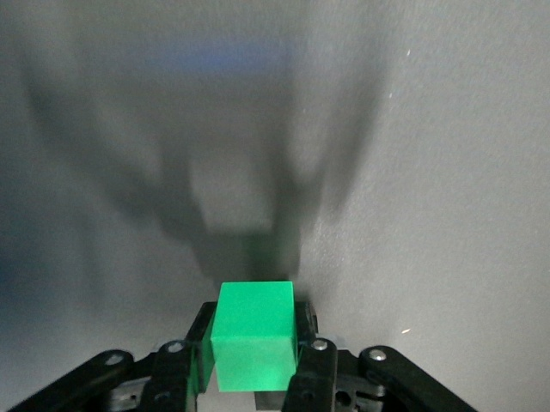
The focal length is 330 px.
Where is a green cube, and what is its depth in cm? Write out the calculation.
Location: (254, 322)
Edge pixels: (253, 281), (253, 390)
Size in the image = 390 - 281 = 109 px
True size ≈ 4.8 cm
Depth = focal length · true size / size in the image = 330 · 4.8 / 109 = 14.5 cm
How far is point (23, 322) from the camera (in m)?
0.195
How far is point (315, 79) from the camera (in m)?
0.128
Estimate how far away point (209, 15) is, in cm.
11.8
